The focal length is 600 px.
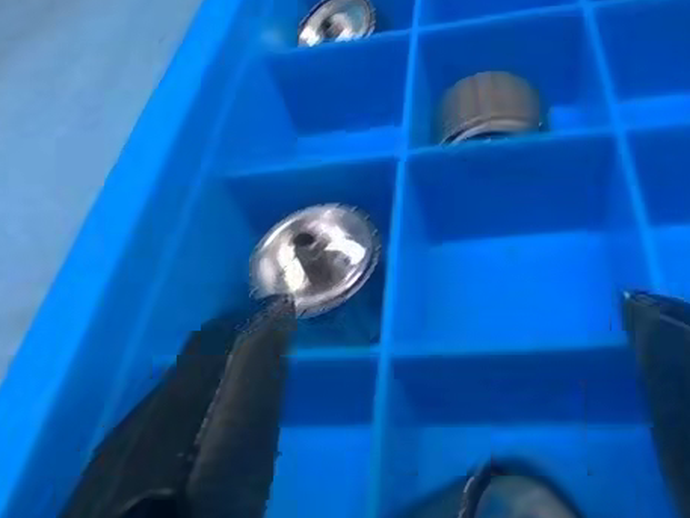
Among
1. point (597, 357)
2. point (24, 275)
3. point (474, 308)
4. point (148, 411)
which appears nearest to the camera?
point (148, 411)

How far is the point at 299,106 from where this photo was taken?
0.20m

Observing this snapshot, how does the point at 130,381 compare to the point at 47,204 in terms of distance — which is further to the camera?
the point at 47,204

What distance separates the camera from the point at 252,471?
0.252 feet

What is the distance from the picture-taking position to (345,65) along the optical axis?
0.602 feet

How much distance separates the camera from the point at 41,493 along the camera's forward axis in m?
0.09

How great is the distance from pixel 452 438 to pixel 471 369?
2.0 centimetres

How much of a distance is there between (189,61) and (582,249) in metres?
0.12

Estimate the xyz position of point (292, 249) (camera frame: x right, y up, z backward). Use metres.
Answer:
(-0.012, 0.002, -0.144)

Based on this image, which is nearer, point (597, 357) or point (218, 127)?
point (597, 357)

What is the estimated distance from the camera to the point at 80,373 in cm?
10.5

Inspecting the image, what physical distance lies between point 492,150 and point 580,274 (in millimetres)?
37

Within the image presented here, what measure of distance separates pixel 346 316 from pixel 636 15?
0.11 m

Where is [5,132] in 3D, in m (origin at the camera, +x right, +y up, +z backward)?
(-0.168, 0.063, -0.307)

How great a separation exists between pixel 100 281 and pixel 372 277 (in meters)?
0.06

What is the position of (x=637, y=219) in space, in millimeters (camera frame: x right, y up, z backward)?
(60, 8, -118)

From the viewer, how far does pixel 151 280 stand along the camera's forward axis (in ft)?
0.41

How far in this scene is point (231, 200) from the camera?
158 mm

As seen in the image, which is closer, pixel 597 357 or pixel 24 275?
pixel 597 357

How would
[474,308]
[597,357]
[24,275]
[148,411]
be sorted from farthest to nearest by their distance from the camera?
[24,275] > [474,308] > [597,357] > [148,411]

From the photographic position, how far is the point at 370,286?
0.14 metres

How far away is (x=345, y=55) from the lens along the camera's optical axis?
18.1 centimetres

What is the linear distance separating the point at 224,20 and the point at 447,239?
0.09 m
